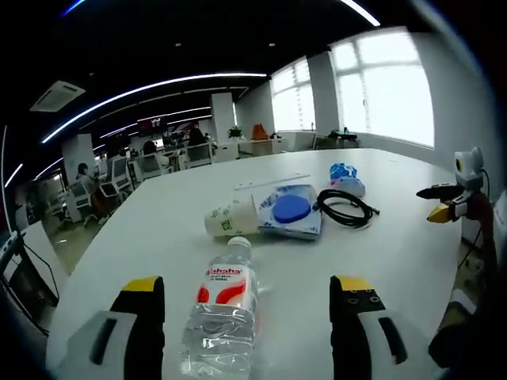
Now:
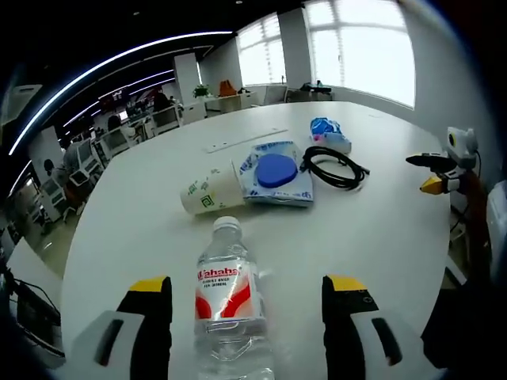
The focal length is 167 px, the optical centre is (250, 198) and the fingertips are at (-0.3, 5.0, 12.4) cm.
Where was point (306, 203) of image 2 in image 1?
[312, 236]
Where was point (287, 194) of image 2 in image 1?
[297, 228]
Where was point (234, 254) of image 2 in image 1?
[240, 262]
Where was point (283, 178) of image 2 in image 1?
[296, 215]
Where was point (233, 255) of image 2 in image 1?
[238, 262]
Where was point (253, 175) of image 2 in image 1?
[270, 211]
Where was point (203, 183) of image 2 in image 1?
[225, 210]
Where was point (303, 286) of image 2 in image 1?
[300, 304]
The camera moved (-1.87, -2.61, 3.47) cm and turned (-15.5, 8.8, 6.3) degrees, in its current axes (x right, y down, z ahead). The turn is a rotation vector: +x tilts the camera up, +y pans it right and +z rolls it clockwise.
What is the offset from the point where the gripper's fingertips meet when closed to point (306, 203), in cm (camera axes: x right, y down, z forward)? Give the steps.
Match in image 1: (312, 236)
Lens distortion: too large to triangulate
Estimated depth ≈ 23.5 cm
Right of the camera ≈ 8.2 cm
Down from the camera ≈ 0.7 cm
From the fingertips = (right, down, depth) - fingertips = (8.2, 0.7, 23.5) - (-0.3, 5.0, 12.4) = (8.5, -4.3, 11.1) cm
If I closed now, would that point be between the fingertips? no
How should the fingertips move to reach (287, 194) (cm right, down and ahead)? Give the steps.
Match in image 1: (297, 228)
Lens distortion: too large to triangulate
Estimated depth ≈ 24.8 cm
Right of the camera ≈ 5.7 cm
Down from the camera ≈ -0.7 cm
From the fingertips = (right, down, depth) - fingertips = (5.7, -0.7, 24.8) - (-0.3, 5.0, 12.4) = (6.0, -5.7, 12.4) cm
If I closed now, would that point be between the fingertips? no
